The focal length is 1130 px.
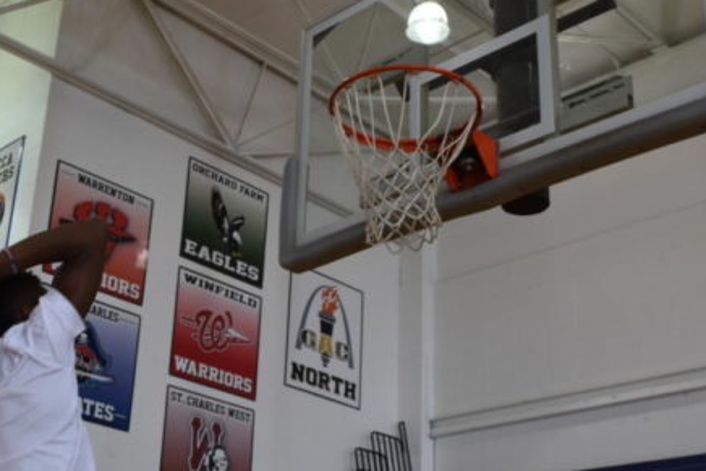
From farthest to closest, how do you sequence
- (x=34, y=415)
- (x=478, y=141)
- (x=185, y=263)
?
1. (x=185, y=263)
2. (x=478, y=141)
3. (x=34, y=415)

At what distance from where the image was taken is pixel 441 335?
9.12 m

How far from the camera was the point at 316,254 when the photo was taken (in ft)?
16.4

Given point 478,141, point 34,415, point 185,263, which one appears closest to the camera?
point 34,415

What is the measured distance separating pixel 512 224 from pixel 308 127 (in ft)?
12.7

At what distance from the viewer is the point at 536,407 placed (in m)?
8.27

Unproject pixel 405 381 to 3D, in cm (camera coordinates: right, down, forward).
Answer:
(42, 117, 911)

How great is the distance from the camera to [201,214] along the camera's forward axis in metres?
8.05

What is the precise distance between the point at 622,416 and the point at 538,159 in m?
4.04

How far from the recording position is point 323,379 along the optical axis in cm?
852

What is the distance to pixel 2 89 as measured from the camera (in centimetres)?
781

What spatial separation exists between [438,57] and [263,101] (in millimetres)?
4143

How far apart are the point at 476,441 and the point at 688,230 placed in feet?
7.16

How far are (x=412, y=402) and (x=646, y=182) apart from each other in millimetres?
2454

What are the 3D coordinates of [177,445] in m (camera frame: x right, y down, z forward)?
(-1.15, 1.37, 7.28)

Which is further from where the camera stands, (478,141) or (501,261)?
(501,261)

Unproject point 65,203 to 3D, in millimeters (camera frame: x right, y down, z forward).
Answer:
(-1858, -210, 7204)

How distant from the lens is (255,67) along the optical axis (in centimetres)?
898

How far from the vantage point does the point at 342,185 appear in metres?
5.16

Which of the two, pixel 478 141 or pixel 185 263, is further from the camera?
pixel 185 263

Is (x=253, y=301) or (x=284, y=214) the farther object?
(x=253, y=301)

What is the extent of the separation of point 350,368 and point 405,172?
4399 mm

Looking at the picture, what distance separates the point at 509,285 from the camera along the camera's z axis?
882cm
